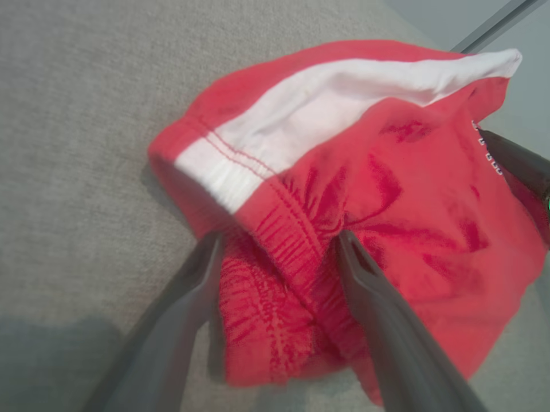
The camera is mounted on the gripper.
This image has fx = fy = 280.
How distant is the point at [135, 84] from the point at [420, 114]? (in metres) 0.14
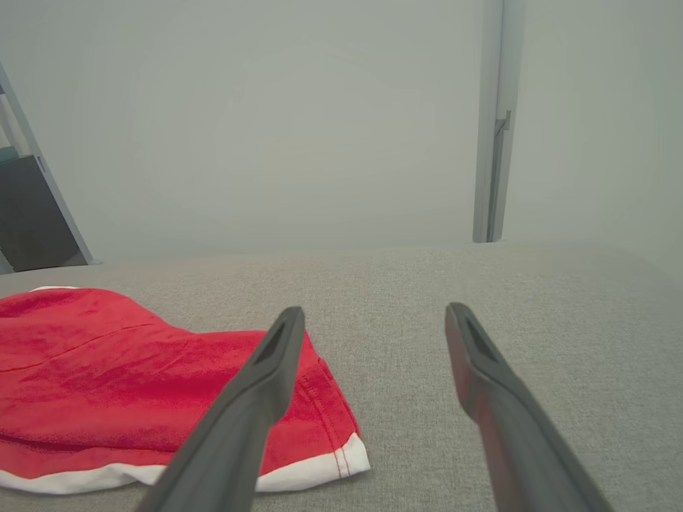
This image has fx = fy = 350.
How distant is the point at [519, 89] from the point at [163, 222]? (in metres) 0.82
